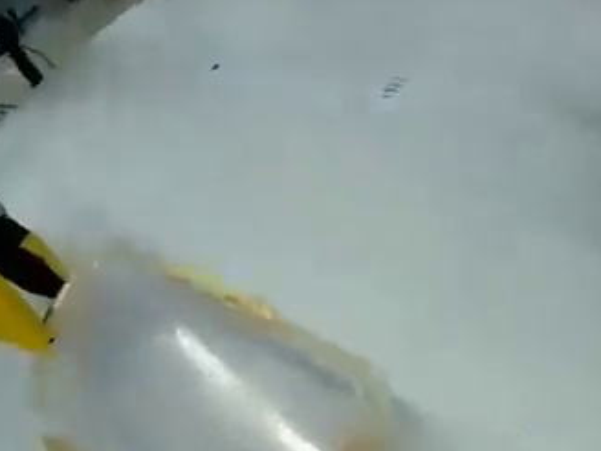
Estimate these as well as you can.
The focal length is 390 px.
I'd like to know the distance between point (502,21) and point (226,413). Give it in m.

around 0.511 metres

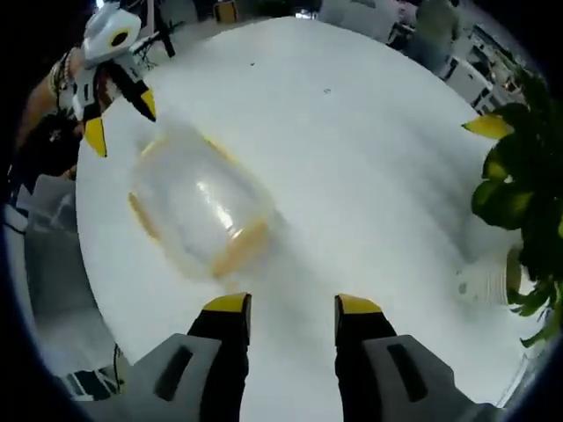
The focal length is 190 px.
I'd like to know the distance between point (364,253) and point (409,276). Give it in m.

around 0.073 metres

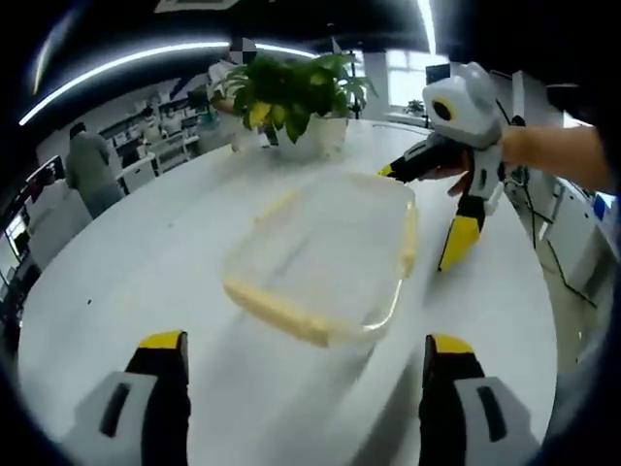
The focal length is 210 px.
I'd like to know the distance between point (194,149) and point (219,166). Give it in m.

around 2.428 metres

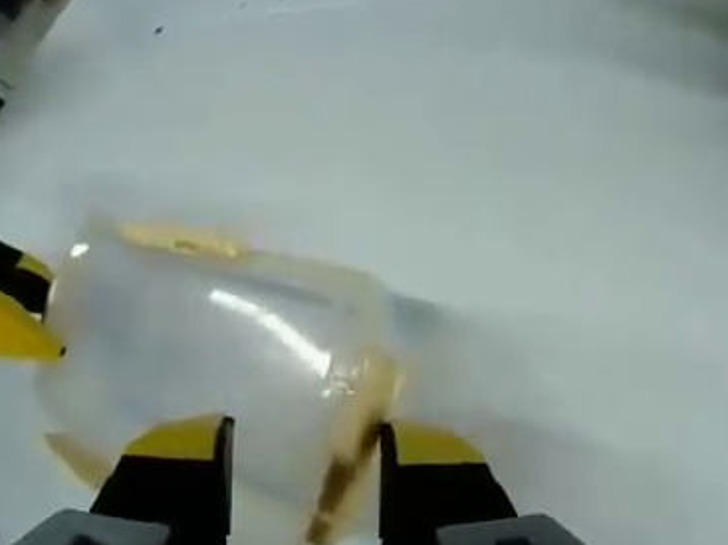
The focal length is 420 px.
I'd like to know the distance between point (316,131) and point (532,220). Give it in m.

around 0.134 metres

